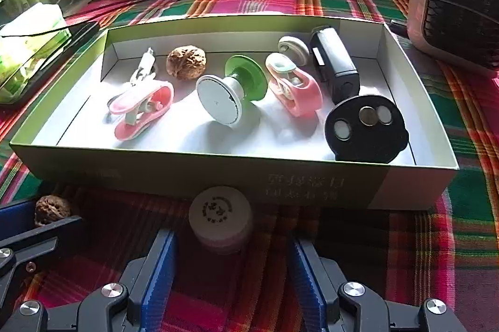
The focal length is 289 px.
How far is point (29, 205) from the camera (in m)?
0.133
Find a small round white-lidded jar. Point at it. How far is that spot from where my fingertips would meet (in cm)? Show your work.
Where the fingertips would meet: pixel (231, 240), depth ~ 12.9 cm
Small round white-lidded jar: pixel (220, 220), depth ~ 11.9 cm
Ahead = object depth - fingertip depth = 11.9 - 12.9 = -1.0 cm
Right of the fingertips ~ -0.5 cm
Down from the fingertips ~ -1.2 cm
Distance = sqrt(ahead**2 + right**2 + down**2) = sqrt((-1.0)**2 + (-0.5)**2 + (-1.2)**2) = 1.6 cm
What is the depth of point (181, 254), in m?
0.130
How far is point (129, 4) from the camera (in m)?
0.385
